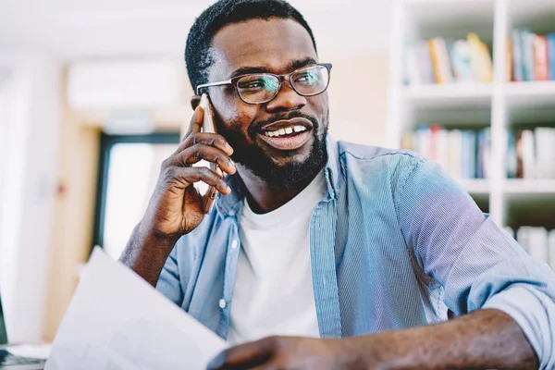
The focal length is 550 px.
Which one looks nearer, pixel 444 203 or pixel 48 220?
pixel 444 203

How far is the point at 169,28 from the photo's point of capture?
3.82 meters

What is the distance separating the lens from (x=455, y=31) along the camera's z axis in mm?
2643

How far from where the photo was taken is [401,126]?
2447 mm

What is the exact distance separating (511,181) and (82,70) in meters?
3.30

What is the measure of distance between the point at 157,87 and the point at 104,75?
1.54 feet

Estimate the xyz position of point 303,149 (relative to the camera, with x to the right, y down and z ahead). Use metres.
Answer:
(0.06, -0.08, 1.19)

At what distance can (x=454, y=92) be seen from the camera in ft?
7.84

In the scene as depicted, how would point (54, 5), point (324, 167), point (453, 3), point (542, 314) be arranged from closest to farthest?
1. point (542, 314)
2. point (324, 167)
3. point (453, 3)
4. point (54, 5)

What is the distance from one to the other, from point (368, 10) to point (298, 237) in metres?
2.61

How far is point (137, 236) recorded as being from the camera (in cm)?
112

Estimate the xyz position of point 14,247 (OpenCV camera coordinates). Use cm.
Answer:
(-192, 46, 405)

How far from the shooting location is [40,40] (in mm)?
4121

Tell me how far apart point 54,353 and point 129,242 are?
46 cm

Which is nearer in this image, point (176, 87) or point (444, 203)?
point (444, 203)

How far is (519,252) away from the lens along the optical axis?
774mm

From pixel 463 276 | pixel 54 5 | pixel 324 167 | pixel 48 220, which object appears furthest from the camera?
pixel 48 220

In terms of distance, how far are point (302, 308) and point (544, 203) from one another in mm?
1687

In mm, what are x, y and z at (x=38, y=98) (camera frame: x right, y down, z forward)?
(-1821, -659, 4227)

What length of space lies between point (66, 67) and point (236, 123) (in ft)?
12.2

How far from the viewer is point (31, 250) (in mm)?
4176

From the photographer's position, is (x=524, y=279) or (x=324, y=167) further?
(x=324, y=167)

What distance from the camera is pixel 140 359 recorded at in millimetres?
629
